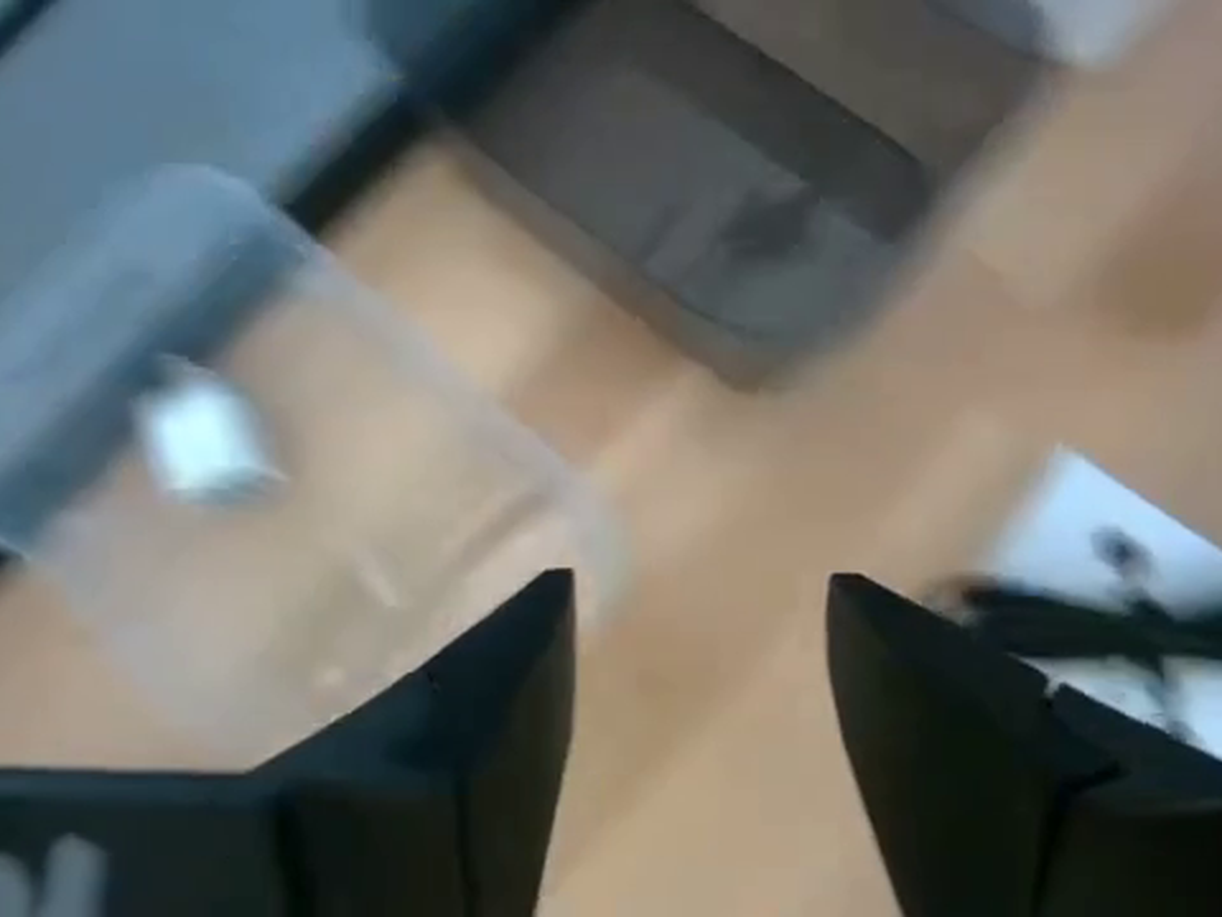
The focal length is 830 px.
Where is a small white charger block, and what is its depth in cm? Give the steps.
Pixel: (207, 454)
Edge pixels: (175, 362), (226, 503)
Size in pixels = sqrt((226 - 175)^2 + (503 - 362)^2) = 150 px
Real size ≈ 5.4 cm
Distance from the camera = focal length * real size / size in pixels = 830 * 5.4 / 150 = 29.9 cm
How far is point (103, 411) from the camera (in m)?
0.311
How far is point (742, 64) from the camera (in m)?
0.342
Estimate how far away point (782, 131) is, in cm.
33.4
